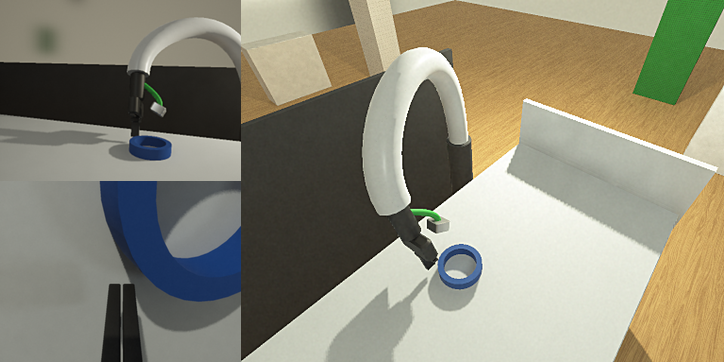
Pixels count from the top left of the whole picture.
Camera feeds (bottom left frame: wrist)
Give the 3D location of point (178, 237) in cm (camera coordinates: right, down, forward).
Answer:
(3.0, -1.8, 9.7)

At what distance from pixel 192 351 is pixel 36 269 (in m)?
0.130

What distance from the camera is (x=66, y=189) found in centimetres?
7.2

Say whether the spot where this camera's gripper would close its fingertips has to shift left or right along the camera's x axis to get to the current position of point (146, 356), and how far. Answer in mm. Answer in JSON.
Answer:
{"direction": "right", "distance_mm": 18}

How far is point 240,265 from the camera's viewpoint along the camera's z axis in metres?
0.090

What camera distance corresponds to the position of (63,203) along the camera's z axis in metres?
0.074

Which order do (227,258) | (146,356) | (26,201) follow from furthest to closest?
(146,356), (227,258), (26,201)

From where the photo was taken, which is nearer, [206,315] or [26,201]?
[26,201]

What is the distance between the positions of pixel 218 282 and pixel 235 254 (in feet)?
0.079

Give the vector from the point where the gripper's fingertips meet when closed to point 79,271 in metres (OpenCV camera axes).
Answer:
(-0.020, -0.014, 0.005)

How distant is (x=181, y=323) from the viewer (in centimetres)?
12.7

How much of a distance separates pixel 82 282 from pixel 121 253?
0.93 inches

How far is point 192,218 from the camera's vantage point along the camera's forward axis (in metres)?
0.095

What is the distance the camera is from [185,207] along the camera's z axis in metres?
0.091

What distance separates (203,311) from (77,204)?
0.352ft

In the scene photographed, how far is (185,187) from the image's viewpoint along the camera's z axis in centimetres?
8.7

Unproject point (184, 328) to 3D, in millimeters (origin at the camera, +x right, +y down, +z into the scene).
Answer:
(45, 40, 131)

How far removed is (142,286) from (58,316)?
0.047 m

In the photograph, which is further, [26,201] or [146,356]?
[146,356]

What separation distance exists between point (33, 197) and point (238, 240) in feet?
0.341

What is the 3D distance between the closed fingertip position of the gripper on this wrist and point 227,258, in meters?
0.061

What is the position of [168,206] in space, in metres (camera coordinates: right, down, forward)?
(0.023, -0.031, 0.088)

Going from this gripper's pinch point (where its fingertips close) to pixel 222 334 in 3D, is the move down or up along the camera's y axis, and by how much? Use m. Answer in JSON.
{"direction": "down", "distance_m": 0.037}

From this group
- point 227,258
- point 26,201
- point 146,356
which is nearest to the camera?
point 26,201

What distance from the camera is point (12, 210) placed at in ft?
0.227

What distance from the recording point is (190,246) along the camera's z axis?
0.335 ft
